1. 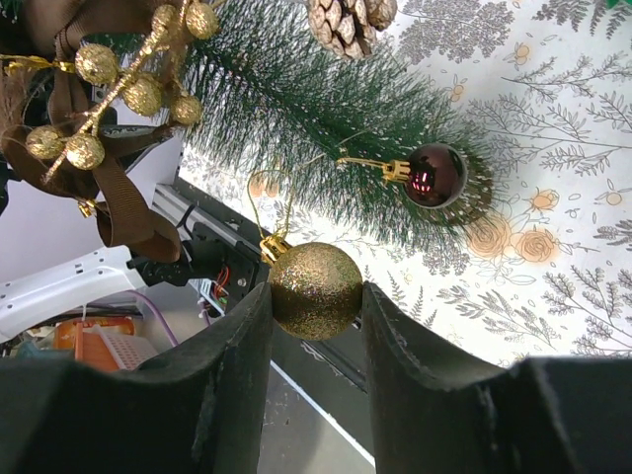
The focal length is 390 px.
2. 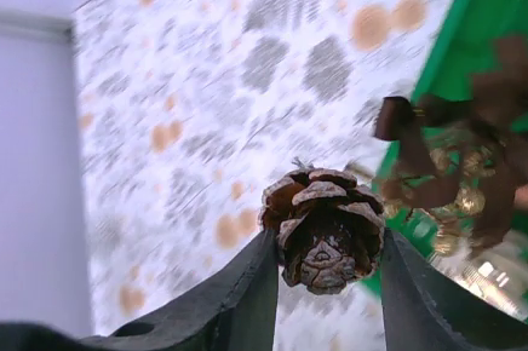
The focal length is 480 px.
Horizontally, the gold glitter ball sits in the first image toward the left.
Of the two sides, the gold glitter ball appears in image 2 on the right.
